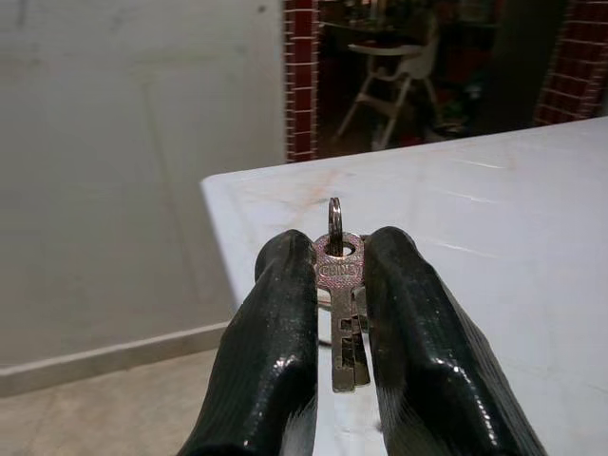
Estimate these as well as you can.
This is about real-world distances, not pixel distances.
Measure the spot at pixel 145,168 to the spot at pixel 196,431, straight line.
Approx. 89.5 cm
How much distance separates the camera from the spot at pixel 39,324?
Approx. 96.9 cm
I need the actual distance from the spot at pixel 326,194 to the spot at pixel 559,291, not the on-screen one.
Approx. 24.6 cm
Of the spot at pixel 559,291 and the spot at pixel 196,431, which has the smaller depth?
The spot at pixel 196,431
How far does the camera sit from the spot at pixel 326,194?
Approx. 45.1 cm
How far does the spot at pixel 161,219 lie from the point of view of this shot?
Approx. 92.7 cm
